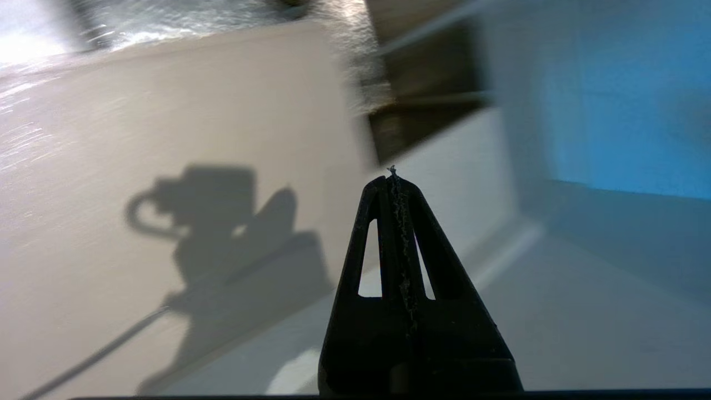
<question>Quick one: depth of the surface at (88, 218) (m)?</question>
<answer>Around 0.256 meters.</answer>
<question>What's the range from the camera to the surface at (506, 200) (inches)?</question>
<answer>The surface at (506, 200) sits about 19.8 inches away.</answer>
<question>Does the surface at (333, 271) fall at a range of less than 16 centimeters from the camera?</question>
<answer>no</answer>
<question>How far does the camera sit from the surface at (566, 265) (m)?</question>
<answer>It's 0.417 meters away.</answer>
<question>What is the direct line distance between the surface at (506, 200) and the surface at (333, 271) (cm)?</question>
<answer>About 28.0 centimeters.</answer>
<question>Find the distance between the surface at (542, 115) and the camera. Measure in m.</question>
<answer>Approximately 0.518 meters.</answer>
